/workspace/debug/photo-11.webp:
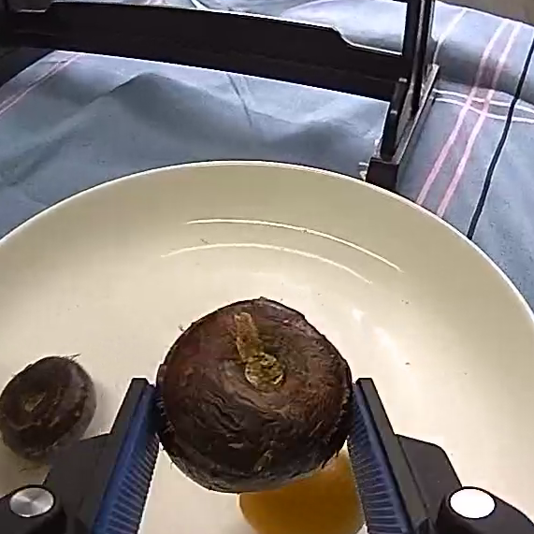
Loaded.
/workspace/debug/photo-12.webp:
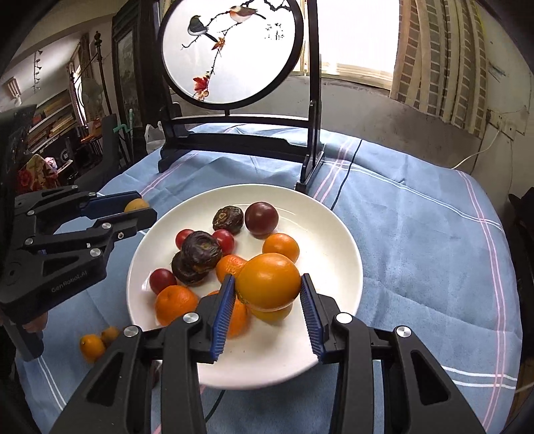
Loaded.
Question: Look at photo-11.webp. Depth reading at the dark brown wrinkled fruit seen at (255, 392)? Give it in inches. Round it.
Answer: Maybe 4 inches.

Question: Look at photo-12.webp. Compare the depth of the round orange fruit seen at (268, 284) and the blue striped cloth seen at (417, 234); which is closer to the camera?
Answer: The round orange fruit is closest.

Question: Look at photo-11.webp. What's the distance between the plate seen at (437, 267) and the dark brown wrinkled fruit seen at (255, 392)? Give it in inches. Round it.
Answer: About 6 inches apart.

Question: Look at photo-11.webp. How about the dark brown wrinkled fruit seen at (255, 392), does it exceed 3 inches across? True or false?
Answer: false

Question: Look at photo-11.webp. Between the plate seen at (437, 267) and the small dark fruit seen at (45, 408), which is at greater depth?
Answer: My answer is the plate.

